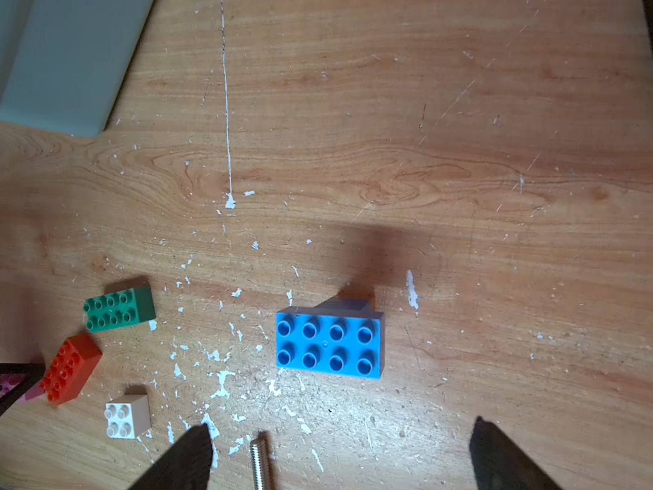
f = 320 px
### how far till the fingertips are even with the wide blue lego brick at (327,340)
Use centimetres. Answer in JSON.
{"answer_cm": 8.2}

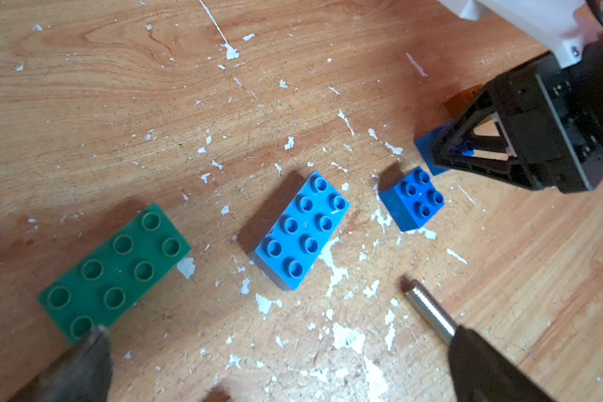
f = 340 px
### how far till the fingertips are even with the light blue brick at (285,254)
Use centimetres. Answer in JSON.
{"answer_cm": 8.7}

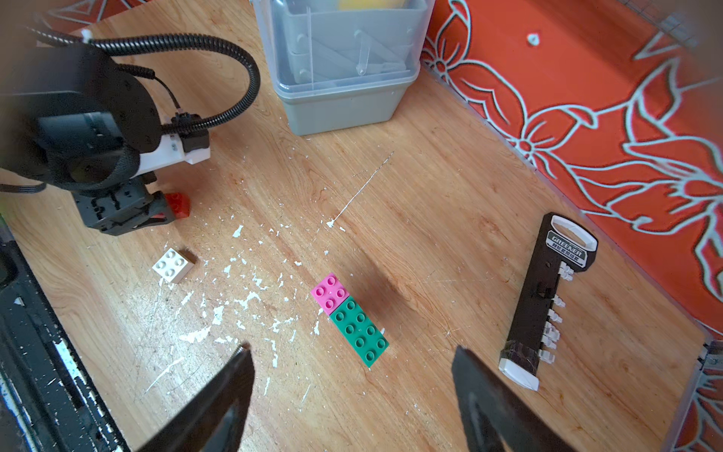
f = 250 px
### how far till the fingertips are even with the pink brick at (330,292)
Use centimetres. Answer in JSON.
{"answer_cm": 15.4}

